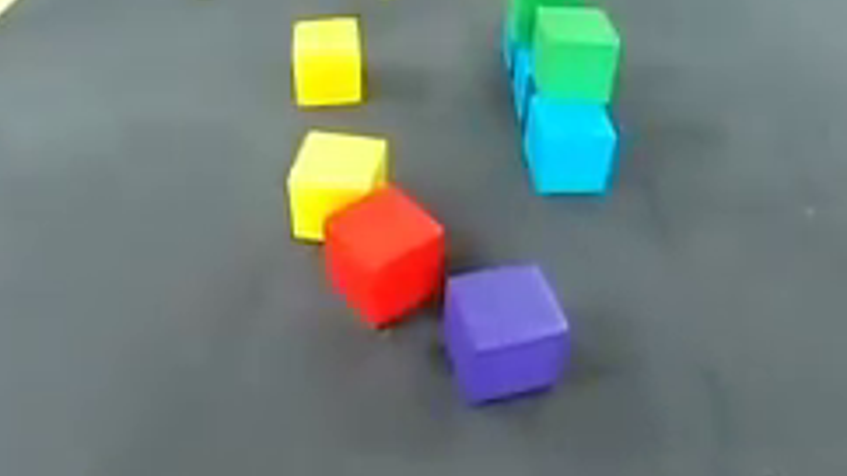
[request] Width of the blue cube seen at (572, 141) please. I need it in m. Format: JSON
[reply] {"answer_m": 0.037}
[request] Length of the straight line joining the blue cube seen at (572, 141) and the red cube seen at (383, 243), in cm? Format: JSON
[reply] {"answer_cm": 9.5}
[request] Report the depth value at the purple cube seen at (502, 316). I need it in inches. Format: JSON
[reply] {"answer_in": 8.6}
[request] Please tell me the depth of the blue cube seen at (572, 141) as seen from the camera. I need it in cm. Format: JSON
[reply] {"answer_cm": 28.5}
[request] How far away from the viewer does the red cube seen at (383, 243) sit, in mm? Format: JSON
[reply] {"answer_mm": 239}
